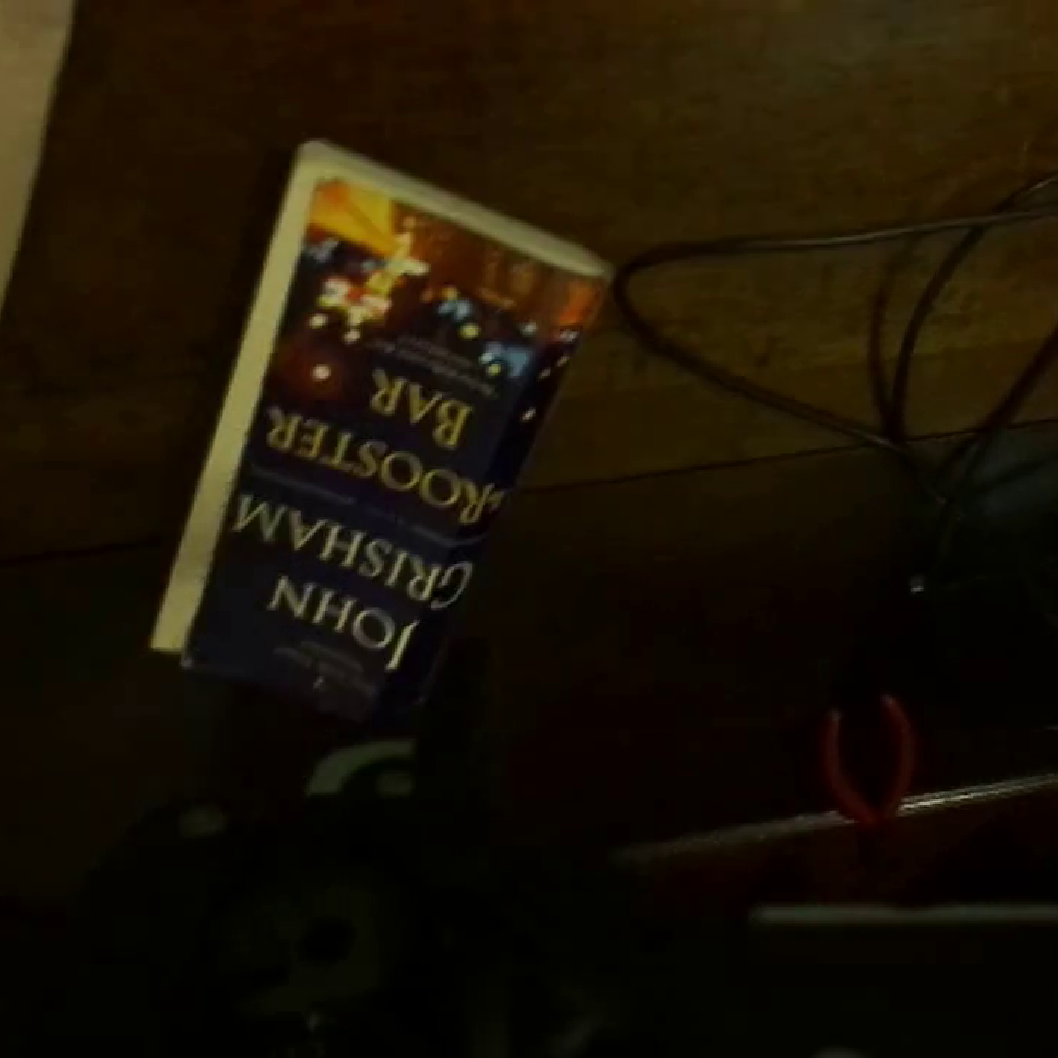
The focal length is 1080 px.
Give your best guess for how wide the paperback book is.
3.9 inches
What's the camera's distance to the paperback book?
14.3 inches
